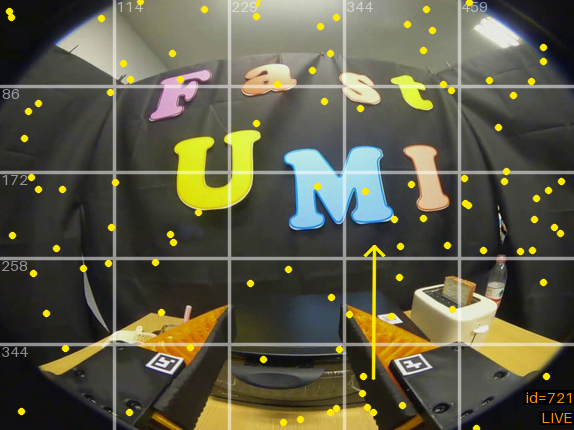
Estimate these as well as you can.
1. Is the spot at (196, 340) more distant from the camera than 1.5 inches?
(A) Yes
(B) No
A
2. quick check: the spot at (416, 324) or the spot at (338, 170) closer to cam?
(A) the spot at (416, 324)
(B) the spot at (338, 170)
A
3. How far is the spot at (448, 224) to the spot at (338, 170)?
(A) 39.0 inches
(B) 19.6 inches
B
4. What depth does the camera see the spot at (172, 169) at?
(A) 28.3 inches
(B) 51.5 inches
A
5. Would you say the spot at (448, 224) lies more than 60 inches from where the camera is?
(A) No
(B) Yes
A
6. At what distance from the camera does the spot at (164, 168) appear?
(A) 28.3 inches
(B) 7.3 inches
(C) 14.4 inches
A
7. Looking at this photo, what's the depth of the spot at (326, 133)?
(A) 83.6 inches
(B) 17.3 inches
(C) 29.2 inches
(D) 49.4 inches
C
